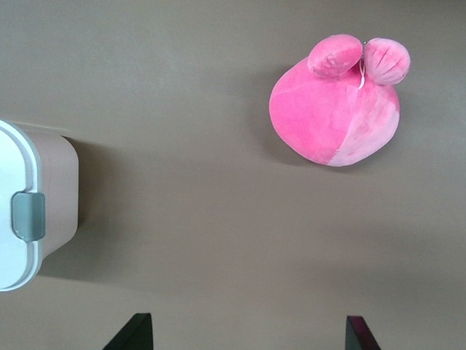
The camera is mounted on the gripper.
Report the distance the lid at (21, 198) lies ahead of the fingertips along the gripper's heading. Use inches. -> about 11 inches
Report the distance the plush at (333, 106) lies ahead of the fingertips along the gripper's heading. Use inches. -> about 10 inches
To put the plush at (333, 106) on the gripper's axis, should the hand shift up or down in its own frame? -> up
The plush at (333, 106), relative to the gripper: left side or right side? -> right
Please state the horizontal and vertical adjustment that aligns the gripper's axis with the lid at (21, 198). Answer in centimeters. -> 32 centimeters left, then 4 centimeters up
